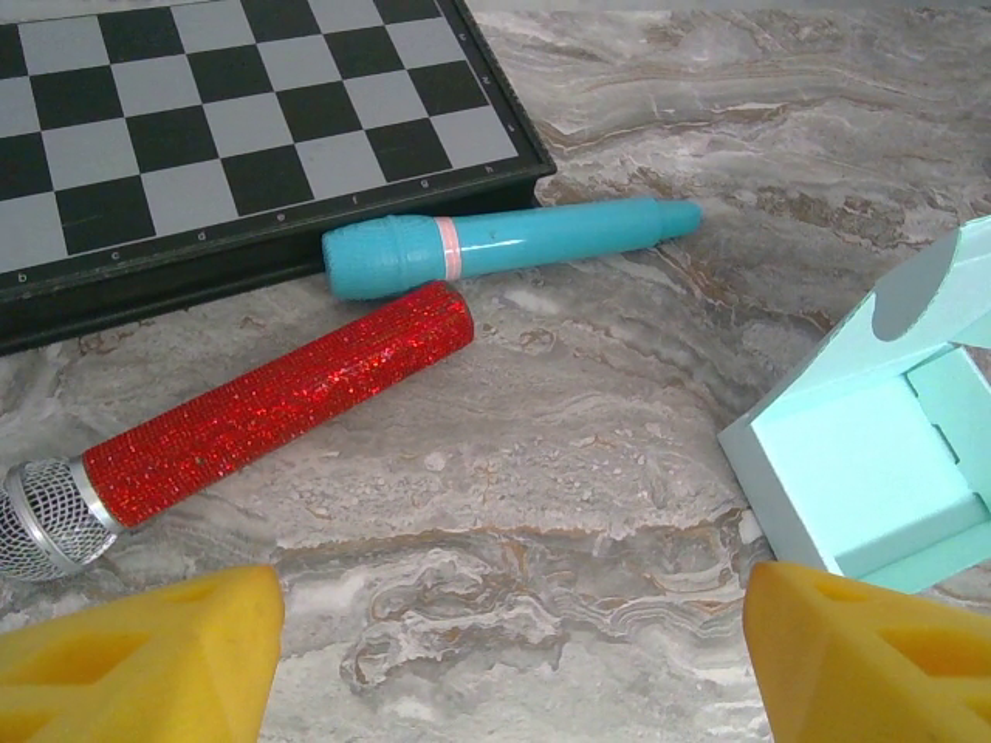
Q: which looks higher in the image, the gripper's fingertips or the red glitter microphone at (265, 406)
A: the red glitter microphone at (265, 406)
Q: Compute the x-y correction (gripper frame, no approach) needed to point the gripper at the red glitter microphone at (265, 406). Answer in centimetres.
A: 11 cm to the left, 6 cm down
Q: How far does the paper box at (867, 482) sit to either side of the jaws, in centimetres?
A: 21 cm to the right
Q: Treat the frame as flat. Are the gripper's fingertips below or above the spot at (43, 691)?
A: above
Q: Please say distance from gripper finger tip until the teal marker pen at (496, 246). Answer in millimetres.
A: roughly 268 mm
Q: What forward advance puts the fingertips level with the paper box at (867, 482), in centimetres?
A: roughly 23 cm
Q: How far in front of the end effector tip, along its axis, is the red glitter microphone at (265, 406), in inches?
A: roughly 7 in
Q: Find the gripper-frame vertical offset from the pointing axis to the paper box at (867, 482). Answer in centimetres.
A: 14 cm down
